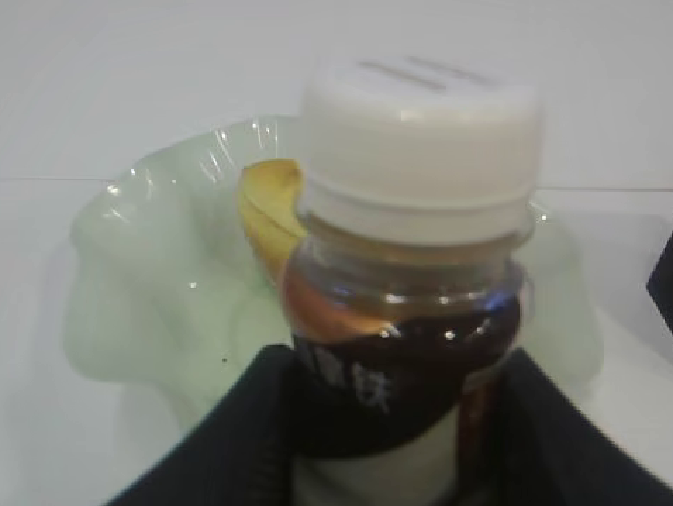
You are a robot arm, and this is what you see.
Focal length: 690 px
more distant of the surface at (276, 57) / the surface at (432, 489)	the surface at (276, 57)
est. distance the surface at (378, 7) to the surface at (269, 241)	39.6 centimetres
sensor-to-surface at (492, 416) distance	10.8 centimetres
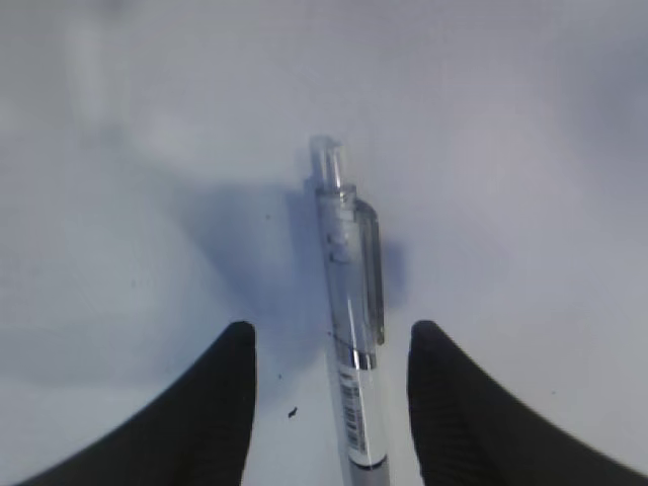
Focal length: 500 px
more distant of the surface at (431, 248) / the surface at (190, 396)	the surface at (431, 248)
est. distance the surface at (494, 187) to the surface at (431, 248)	2.3 centimetres
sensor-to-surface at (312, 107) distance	12.3 centimetres
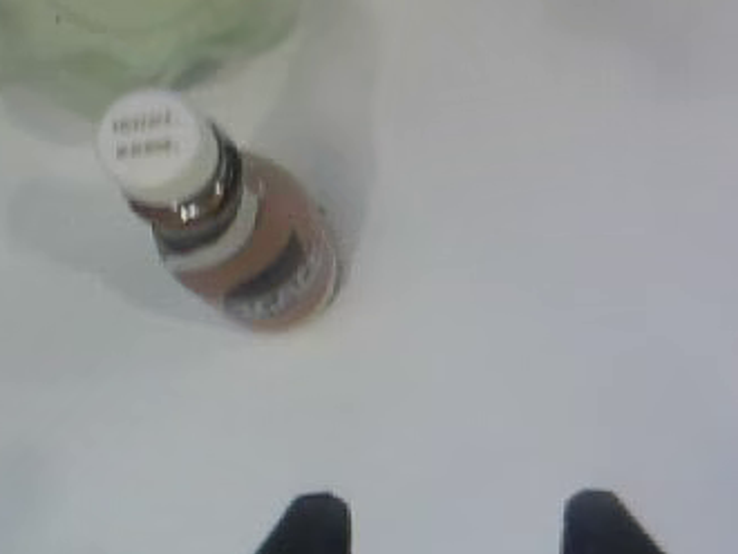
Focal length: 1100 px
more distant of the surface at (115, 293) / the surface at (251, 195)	the surface at (115, 293)
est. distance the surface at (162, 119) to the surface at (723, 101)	25.5 centimetres
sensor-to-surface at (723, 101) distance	46.2 centimetres
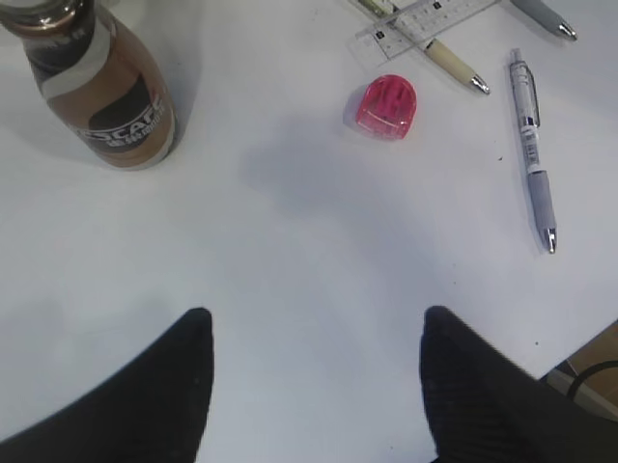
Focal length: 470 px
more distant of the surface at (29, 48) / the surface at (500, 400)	the surface at (29, 48)
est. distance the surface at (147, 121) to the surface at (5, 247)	12.8 centimetres
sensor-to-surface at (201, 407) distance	10.8 centimetres
